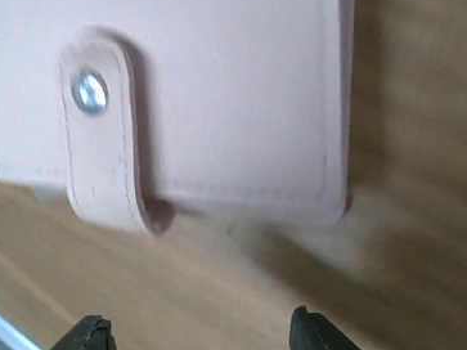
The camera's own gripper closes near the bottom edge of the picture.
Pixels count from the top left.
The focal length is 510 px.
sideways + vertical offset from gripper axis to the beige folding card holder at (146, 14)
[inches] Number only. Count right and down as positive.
-0.5, -2.2
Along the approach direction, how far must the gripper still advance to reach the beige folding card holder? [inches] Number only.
1.3
